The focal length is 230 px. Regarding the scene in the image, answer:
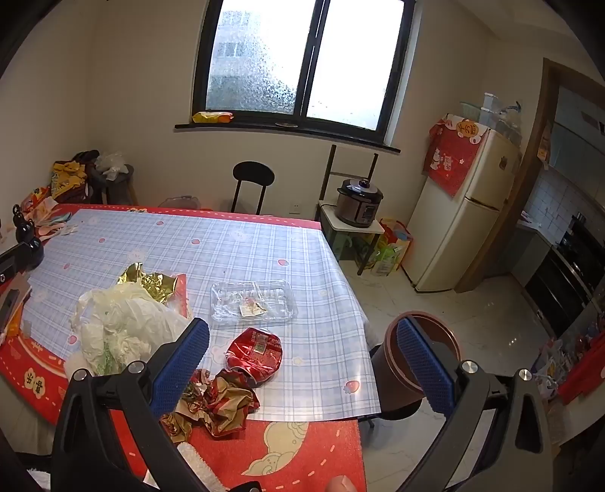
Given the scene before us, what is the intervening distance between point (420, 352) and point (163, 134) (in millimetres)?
1603

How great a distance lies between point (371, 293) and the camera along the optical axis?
5.284 ft

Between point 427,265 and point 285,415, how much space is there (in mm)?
1583

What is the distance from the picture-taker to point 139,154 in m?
1.161

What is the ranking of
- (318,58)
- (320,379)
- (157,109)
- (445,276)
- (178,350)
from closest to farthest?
1. (178,350)
2. (320,379)
3. (157,109)
4. (318,58)
5. (445,276)

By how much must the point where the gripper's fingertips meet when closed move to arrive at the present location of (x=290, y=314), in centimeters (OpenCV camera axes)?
(-2.4, 9.9, 36.6)

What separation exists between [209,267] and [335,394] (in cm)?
42.1

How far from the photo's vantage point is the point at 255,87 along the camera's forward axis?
1206 millimetres

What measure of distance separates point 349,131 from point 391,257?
0.993m

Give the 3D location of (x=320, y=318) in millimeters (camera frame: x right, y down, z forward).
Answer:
(41, 146, 492)

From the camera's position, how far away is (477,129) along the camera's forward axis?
3.256 feet

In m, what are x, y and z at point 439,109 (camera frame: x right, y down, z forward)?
(1.055, -1.084, 1.296)

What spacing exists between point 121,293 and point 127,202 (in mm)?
1371

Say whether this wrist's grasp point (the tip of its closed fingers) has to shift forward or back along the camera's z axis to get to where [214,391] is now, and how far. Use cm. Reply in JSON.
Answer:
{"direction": "forward", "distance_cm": 16.6}

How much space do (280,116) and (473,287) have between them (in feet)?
7.353

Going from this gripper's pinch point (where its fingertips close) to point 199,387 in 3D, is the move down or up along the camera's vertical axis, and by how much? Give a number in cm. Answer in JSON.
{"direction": "down", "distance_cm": 17.1}

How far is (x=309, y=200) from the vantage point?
5.550 feet

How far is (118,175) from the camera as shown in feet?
3.303

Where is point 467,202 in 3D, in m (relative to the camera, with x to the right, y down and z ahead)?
(1.055, -0.314, 1.178)

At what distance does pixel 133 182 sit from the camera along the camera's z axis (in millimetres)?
1251

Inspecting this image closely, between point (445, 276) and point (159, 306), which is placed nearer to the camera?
point (159, 306)

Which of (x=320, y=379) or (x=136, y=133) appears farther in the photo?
(x=136, y=133)

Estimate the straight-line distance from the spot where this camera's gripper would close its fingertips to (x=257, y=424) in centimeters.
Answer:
30.7

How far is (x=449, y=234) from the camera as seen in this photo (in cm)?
134.9

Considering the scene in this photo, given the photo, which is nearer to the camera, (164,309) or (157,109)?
(164,309)

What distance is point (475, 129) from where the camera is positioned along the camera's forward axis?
3.319 feet

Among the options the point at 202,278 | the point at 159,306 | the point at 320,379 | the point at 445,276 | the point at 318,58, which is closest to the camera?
the point at 159,306
